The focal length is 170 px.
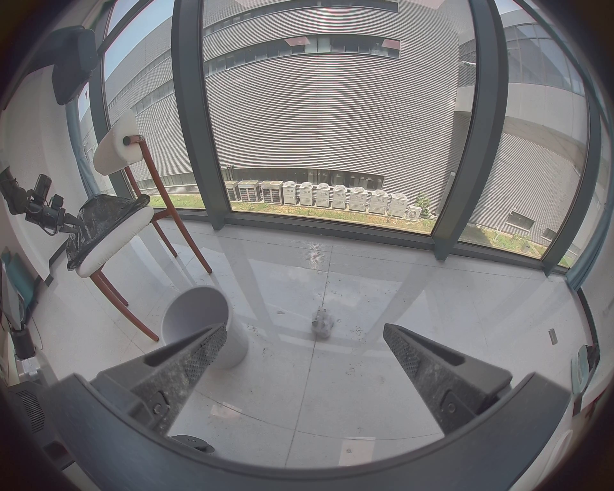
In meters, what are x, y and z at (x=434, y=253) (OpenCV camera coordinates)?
(0.798, 0.042, 0.869)

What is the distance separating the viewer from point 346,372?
1.532 feet

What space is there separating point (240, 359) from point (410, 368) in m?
0.608

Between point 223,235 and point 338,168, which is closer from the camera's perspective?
point 338,168

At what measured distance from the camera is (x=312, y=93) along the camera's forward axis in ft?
1.990

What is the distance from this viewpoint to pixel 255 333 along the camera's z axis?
57.9 cm

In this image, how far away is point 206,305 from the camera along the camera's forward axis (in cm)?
49.1

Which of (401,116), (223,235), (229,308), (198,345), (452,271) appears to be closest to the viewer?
(198,345)

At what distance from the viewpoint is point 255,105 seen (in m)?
0.685

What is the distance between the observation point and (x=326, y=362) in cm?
49.6

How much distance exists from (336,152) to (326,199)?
0.901ft

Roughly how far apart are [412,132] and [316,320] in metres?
0.923

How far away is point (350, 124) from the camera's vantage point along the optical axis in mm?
667

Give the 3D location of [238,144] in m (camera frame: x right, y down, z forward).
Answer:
(-0.387, -0.592, 0.838)

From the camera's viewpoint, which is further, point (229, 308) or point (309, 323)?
point (309, 323)

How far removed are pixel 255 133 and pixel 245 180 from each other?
0.303 meters

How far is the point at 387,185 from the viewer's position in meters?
0.811

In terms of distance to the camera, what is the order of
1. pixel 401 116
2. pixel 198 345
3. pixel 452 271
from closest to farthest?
pixel 198 345 < pixel 401 116 < pixel 452 271

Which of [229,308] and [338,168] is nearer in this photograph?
[229,308]

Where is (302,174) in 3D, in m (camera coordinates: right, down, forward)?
(-0.012, -0.400, 0.886)

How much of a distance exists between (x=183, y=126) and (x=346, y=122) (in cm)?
84.4

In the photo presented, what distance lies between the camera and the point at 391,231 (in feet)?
3.134

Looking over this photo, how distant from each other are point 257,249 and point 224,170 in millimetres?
569
